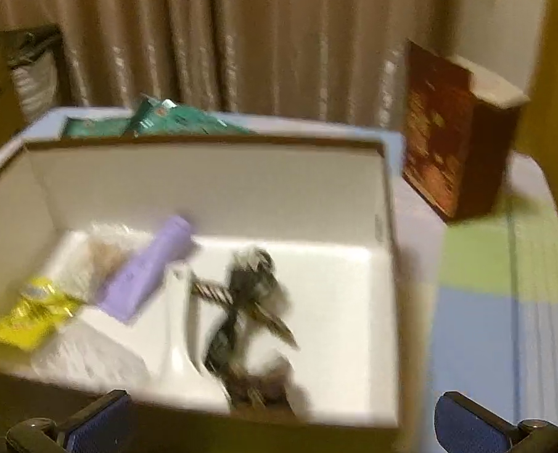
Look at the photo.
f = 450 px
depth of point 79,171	421 millimeters.
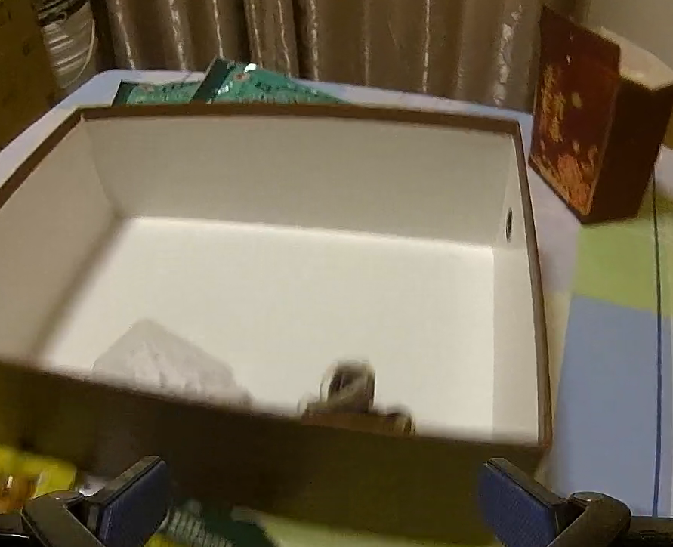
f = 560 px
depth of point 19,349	366 millimeters.
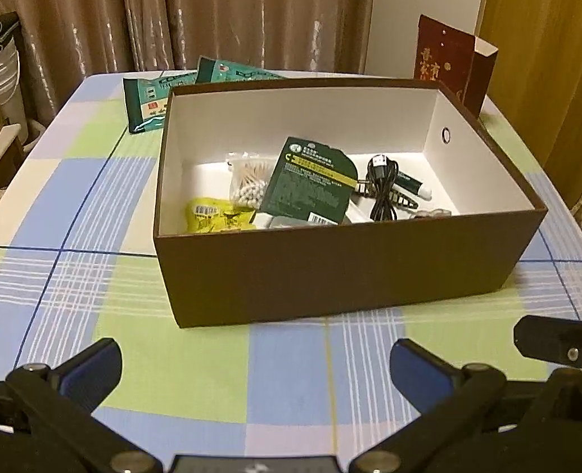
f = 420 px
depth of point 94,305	375 millimeters.
